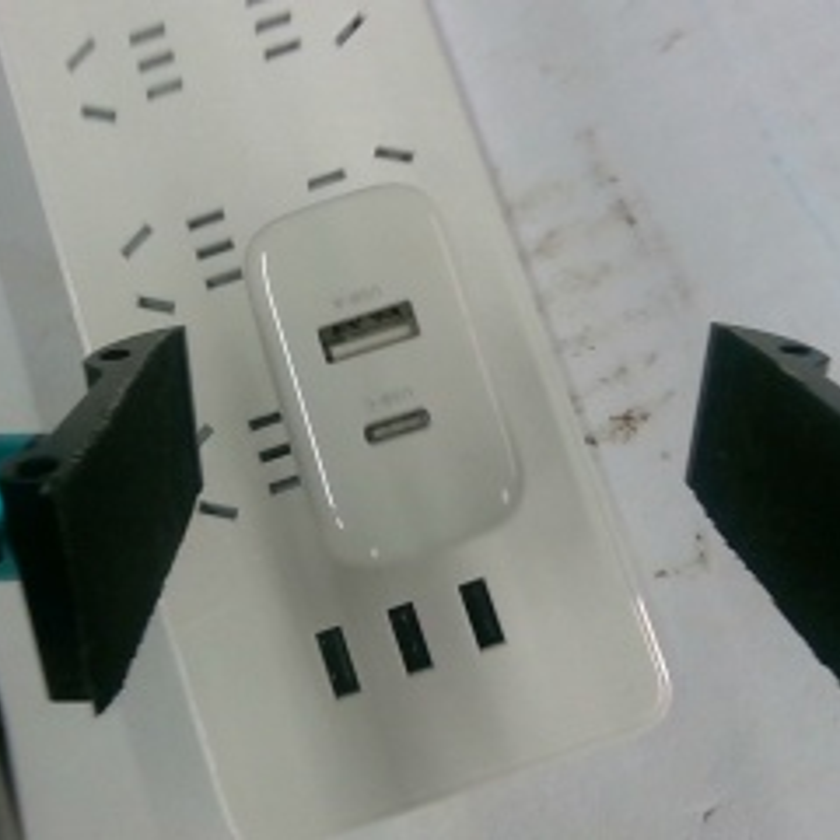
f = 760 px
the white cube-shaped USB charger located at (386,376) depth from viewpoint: 14 centimetres.
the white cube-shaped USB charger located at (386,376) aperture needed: 4 centimetres.
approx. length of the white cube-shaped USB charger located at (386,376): 7 centimetres.
